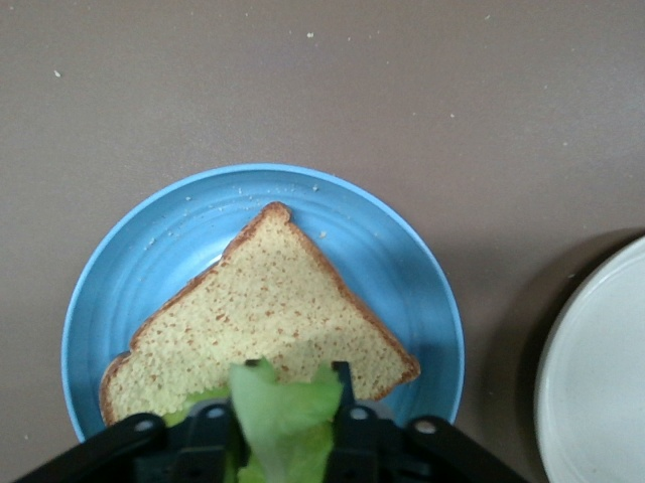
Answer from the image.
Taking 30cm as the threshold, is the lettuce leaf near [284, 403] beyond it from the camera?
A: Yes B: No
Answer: B
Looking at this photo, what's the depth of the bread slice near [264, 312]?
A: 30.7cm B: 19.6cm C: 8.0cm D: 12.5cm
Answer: B
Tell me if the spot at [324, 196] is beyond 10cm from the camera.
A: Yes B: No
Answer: A
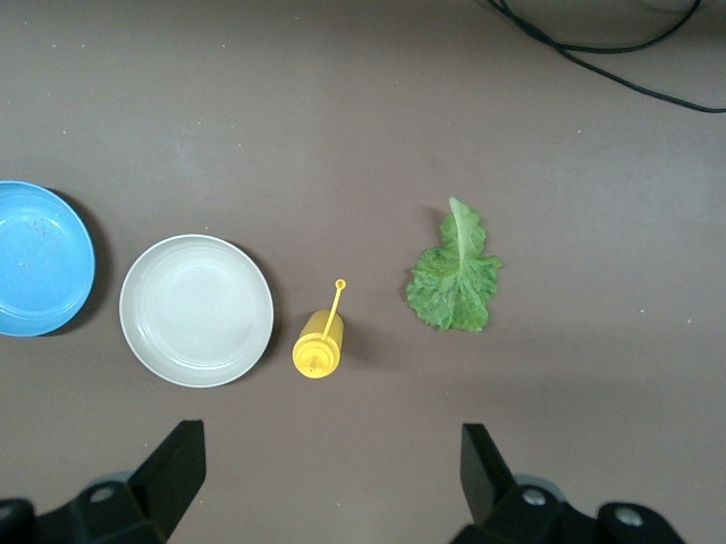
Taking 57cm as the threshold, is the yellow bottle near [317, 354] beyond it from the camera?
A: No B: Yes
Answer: A
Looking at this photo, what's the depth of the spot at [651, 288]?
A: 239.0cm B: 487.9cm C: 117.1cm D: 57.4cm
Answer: D
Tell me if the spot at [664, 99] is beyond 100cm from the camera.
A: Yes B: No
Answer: B
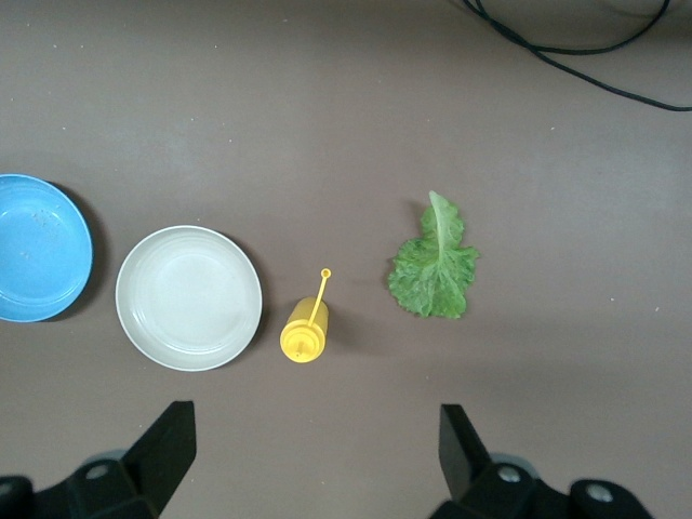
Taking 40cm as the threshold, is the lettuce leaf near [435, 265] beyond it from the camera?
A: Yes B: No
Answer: A
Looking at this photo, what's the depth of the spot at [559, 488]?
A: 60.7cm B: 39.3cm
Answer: A
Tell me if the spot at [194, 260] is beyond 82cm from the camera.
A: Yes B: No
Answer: B
